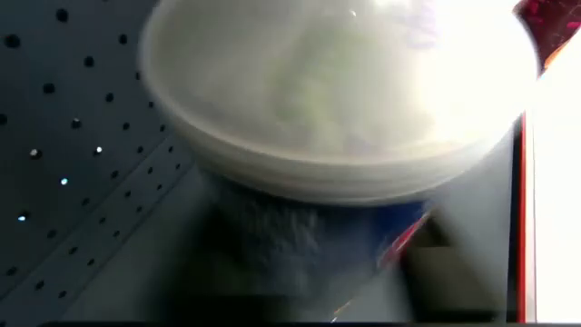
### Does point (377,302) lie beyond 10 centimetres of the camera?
yes

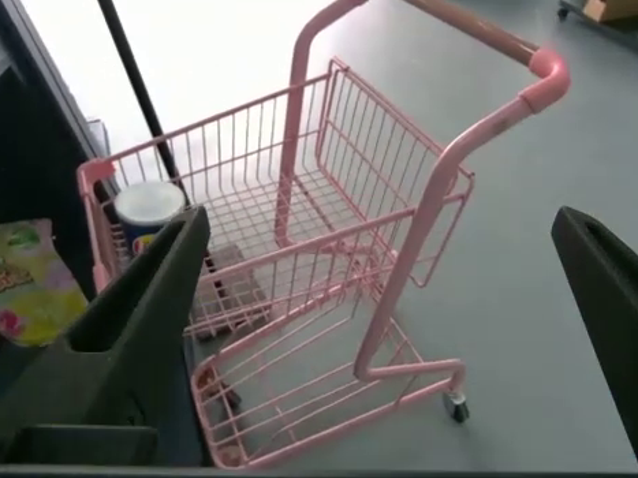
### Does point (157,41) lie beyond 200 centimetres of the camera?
yes

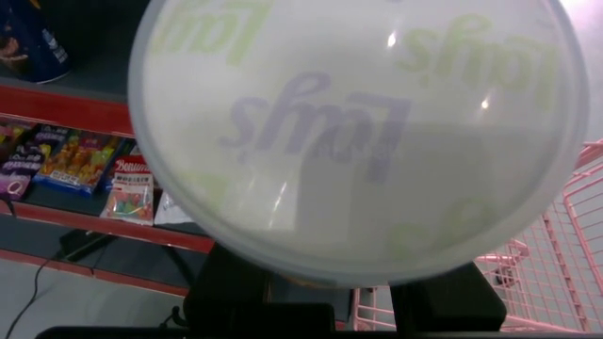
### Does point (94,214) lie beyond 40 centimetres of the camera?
yes

